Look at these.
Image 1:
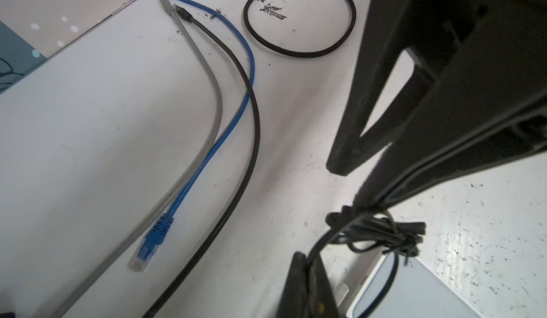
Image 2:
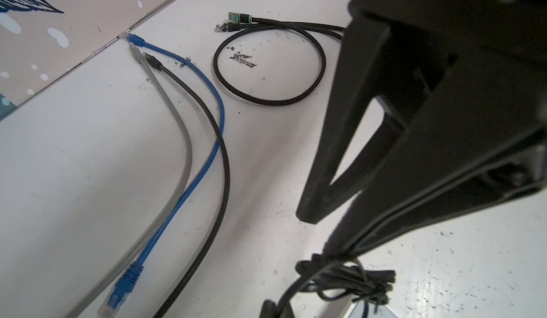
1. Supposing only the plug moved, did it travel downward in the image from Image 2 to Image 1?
no
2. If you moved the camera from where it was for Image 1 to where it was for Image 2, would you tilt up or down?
up
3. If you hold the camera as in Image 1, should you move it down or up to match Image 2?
up
